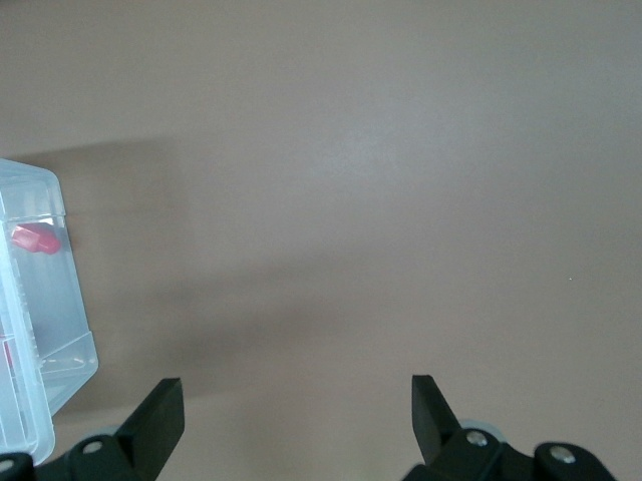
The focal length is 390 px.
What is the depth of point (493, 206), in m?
0.602
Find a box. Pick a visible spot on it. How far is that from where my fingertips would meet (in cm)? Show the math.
Where the fingertips would meet: pixel (297, 383), depth ≈ 16.4 cm
Box: pixel (52, 368), depth ≈ 58.4 cm
Ahead = object depth - fingertip depth = 58.4 - 16.4 = 42.0 cm
Right of the fingertips ≈ -40.1 cm
Down from the fingertips ≈ 13.2 cm
Total distance = sqrt(ahead^2 + right^2 + down^2) = sqrt(42.0^2 + (-40.1)^2 + 13.2^2) = 59.6 cm
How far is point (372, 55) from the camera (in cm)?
58.0
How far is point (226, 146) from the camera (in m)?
0.597
